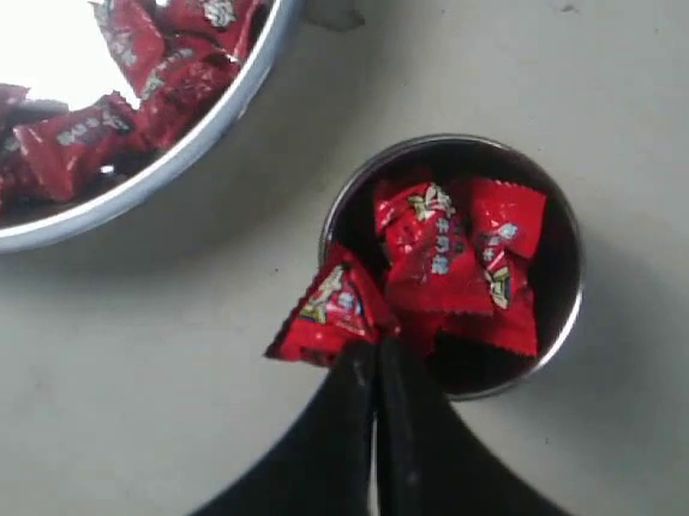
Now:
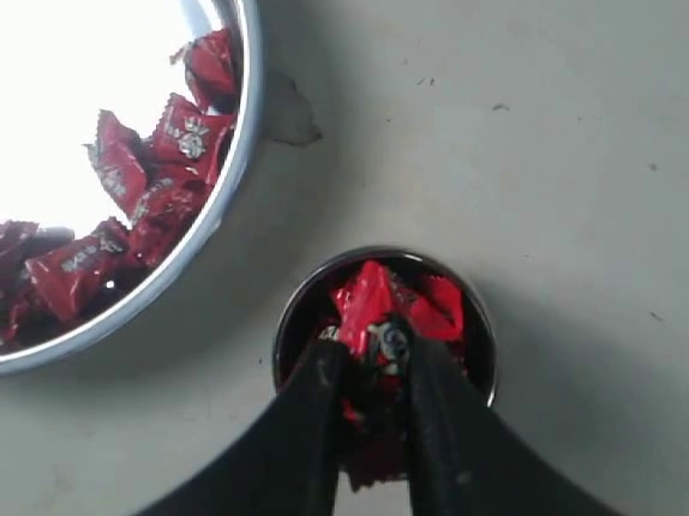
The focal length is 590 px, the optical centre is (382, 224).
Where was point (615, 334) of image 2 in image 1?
[668, 271]
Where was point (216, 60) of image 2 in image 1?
out of view
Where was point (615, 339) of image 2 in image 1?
[668, 276]
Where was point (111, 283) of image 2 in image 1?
[109, 168]
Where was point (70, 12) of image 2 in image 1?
out of view
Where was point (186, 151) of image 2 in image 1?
[212, 18]
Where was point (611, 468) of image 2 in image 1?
[648, 412]
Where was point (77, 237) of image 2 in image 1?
[74, 109]
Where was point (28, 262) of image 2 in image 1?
[17, 129]
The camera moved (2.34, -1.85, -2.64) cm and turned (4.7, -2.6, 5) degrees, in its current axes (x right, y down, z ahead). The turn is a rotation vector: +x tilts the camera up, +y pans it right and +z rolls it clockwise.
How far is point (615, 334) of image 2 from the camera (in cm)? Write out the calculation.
Match in image 1: (668, 271)
Lens distortion: small
Without the rotation = (668, 271) rotated by (-4.7, 2.6, -5) degrees = (710, 295)
Parallax in x = 710 − 615 = 95 px
Pixels from centre = 710 − 382 = 328 px
Depth = (focal length × move right − pixels from centre × move ahead) / parallax = (590 × 2.34 − 328 × (-2.64)) / 95 = (1380.6 − (-865.92)) / 95 = 2246.52 / 95 = 23.6 cm
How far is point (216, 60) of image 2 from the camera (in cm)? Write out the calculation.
Match in image 1: out of view, so can't triangulate
Depth ≈ 23.2 cm
